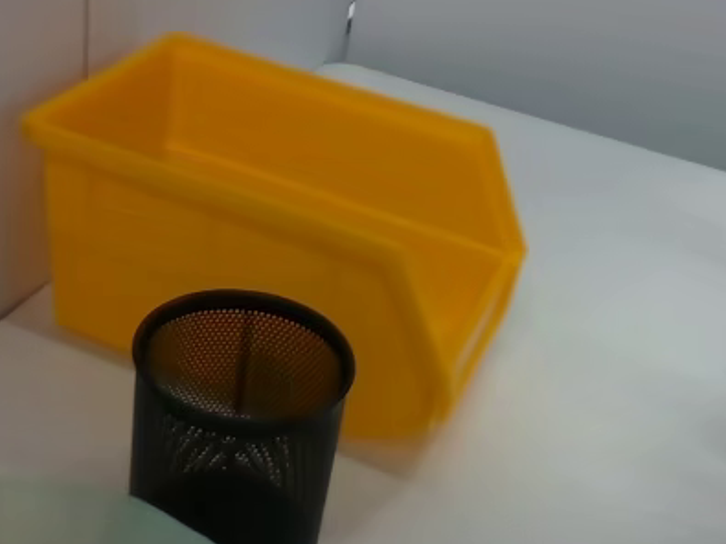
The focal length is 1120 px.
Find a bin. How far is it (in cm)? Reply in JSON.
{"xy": [285, 206], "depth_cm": 47.6}
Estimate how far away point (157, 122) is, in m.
0.611
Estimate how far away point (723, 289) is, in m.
0.708
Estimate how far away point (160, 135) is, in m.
0.620
